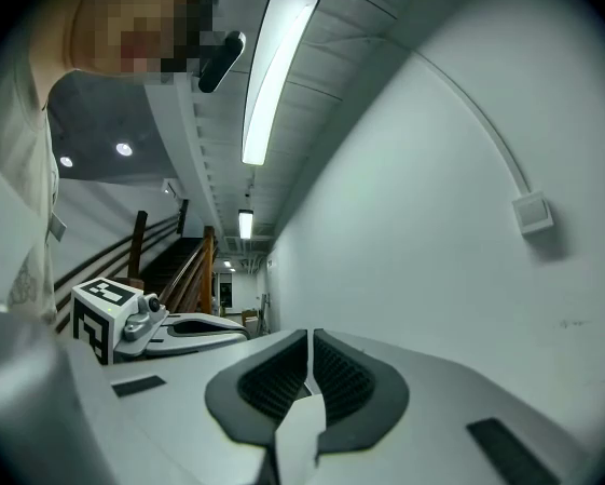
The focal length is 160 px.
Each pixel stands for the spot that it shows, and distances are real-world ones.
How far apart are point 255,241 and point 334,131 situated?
126.08 inches

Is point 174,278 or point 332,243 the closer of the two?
point 332,243

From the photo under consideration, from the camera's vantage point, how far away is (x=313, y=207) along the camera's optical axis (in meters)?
1.477

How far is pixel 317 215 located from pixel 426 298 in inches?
41.79

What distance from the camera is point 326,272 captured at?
3.915 ft

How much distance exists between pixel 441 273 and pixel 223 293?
514.6cm

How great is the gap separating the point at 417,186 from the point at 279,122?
49.08 inches

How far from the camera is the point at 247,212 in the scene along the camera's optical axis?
2.116 meters

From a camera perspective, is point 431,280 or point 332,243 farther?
point 332,243

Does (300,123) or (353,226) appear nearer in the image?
(353,226)

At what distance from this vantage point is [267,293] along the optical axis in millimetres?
3619

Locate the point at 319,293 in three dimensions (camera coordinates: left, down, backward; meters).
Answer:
(-0.140, 0.415, -1.289)

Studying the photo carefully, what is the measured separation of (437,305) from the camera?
0.415 m

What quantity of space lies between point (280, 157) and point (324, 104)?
2.317ft

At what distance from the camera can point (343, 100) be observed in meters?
1.000

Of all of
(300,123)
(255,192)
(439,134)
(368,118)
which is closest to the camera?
(439,134)

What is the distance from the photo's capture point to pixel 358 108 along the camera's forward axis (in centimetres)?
83.6

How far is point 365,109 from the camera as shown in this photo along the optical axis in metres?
0.780

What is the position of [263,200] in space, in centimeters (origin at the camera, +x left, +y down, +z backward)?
(59.3, -64.4, -243.3)

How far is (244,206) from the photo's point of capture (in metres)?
2.573

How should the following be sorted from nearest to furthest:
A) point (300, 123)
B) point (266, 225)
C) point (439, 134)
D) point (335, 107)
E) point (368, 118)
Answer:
point (439, 134), point (368, 118), point (335, 107), point (300, 123), point (266, 225)

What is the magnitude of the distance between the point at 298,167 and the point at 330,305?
1.503 meters

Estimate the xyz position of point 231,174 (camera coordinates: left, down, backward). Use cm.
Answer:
(85.2, -81.7, -180.8)
